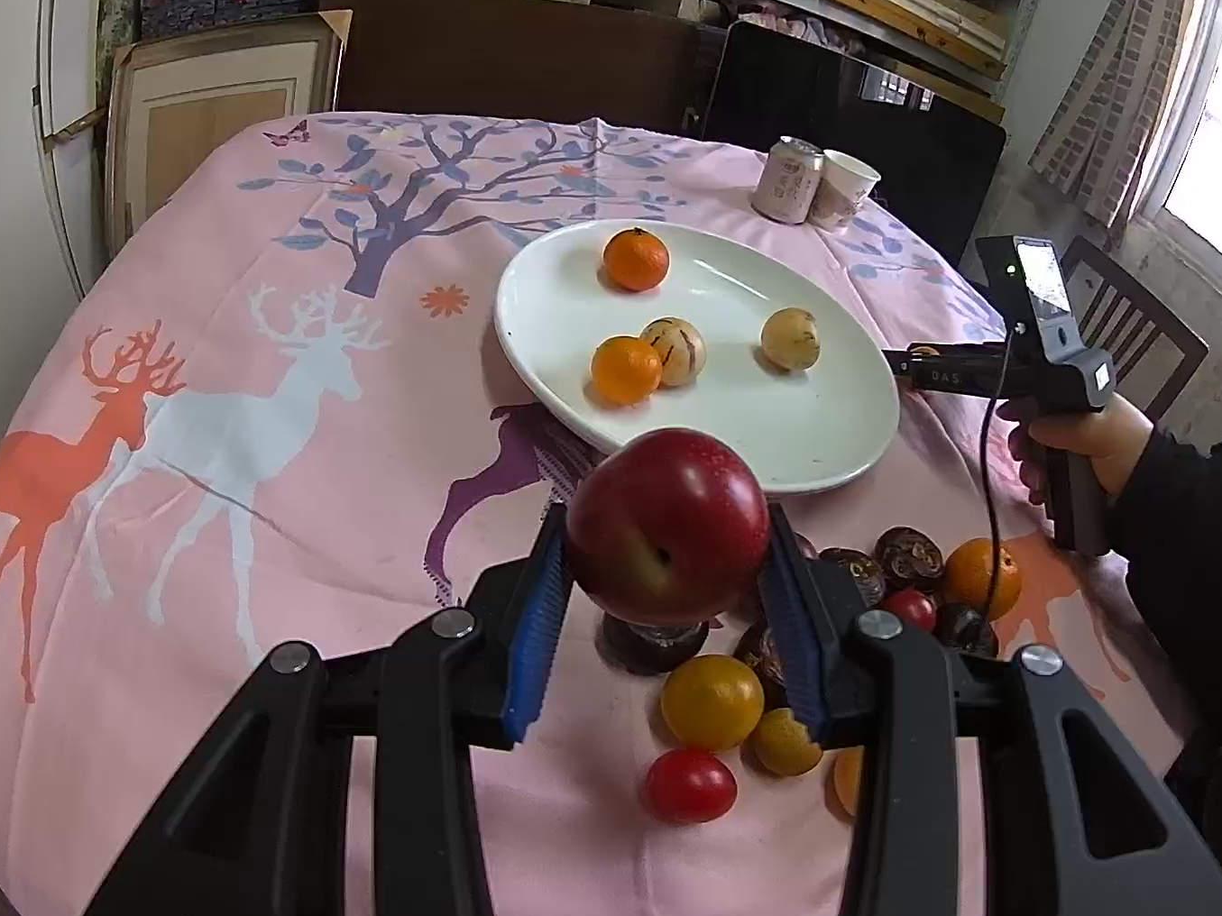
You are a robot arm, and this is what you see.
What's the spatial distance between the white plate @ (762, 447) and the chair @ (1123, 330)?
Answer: 0.922 m.
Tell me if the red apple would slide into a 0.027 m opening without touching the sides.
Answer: No.
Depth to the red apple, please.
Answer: 0.097 m.
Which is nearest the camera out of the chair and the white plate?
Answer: The white plate.
